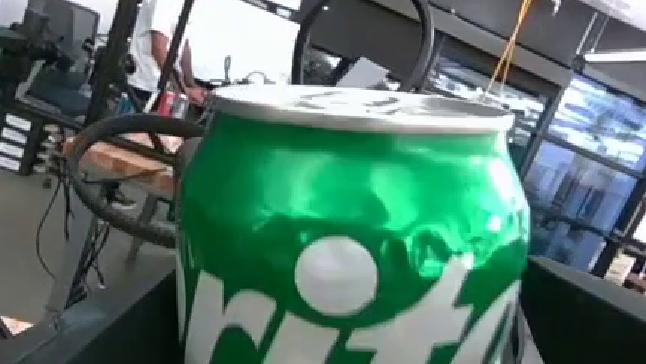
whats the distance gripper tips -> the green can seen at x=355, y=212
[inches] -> 1.9 inches
